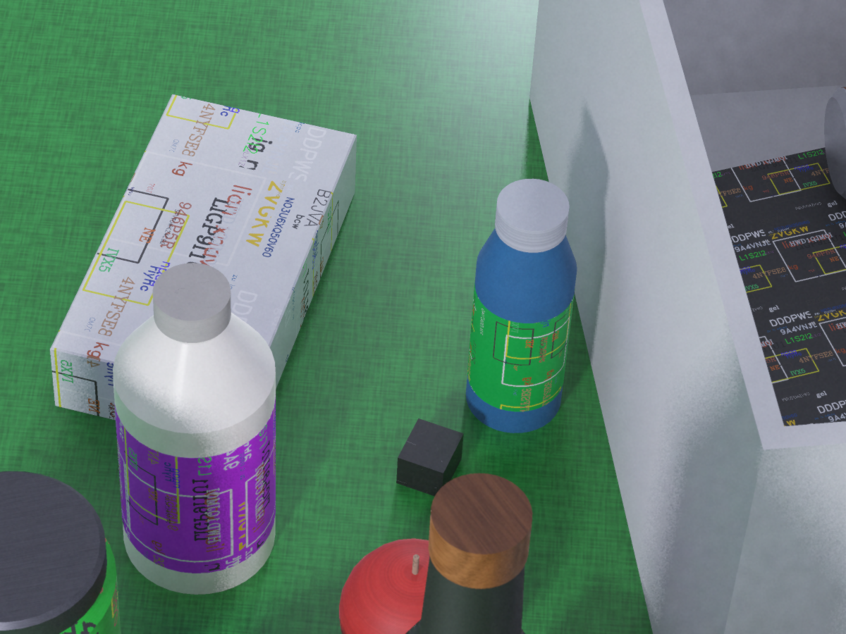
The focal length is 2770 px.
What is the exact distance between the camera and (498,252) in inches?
45.42

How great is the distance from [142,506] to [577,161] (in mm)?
265

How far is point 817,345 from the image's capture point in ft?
4.04

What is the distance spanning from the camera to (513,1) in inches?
55.50

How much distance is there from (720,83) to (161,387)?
15.95 inches

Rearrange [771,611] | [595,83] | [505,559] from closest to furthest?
[505,559] → [771,611] → [595,83]

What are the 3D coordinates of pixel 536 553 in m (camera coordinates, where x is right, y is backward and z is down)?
(0.048, -1.179, 0.101)

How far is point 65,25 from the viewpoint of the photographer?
138.4 cm

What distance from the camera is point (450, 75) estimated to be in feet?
4.50

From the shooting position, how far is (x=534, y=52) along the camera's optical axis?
1.34 m

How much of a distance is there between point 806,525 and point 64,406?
0.38 metres

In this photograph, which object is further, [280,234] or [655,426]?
[280,234]

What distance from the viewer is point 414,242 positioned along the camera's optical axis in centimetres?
129.6

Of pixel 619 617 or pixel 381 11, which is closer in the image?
pixel 619 617

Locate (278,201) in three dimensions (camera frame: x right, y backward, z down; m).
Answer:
(-0.066, -1.255, -0.052)

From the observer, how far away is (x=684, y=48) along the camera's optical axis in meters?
1.34

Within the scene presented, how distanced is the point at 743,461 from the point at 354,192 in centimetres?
38.9
